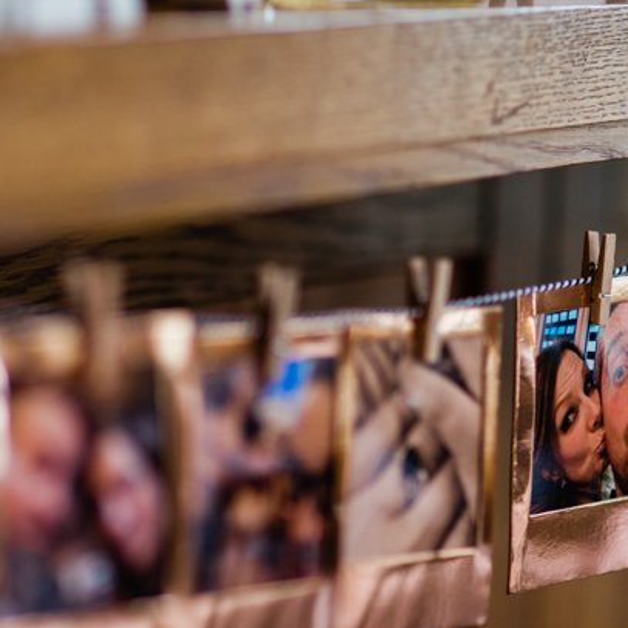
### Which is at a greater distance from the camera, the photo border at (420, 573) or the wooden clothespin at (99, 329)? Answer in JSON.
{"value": "photo border"}

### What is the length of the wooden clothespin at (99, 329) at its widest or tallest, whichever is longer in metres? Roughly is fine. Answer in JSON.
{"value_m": 0.04}

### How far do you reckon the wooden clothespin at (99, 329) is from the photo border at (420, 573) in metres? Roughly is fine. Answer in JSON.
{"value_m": 0.16}

